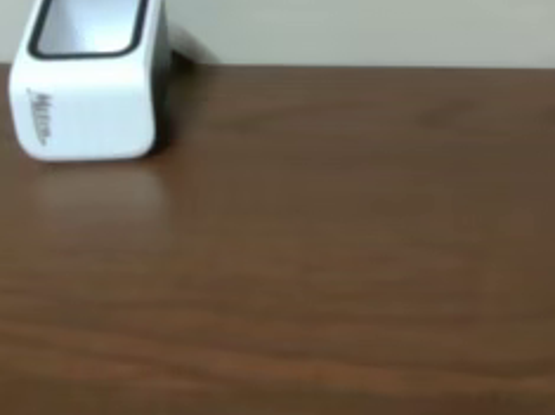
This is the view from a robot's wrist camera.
Is the spot at pixel (383, 192) more in the foreground than the spot at pixel (206, 128)? Answer yes or no.
yes

Is the spot at pixel (135, 291) more in the foreground than the spot at pixel (308, 55)? Answer yes or no.
yes

Is the spot at pixel (55, 399) more in the foreground than the spot at pixel (253, 159)? Answer yes or no.
yes

Please compute the straight-line distance between the spot at pixel (135, 291) and the spot at pixel (383, 192).
15.4 centimetres

Estimate the true distance between the spot at pixel (386, 246) and the spot at pixel (253, 159).
12.7 centimetres

What's the as-the-crow-flies distance from the spot at pixel (55, 399) to the spot at pixel (308, 55)?
36.2 centimetres

In this picture, how far from the camera is the spot at pixel (386, 246)?
40.5 centimetres

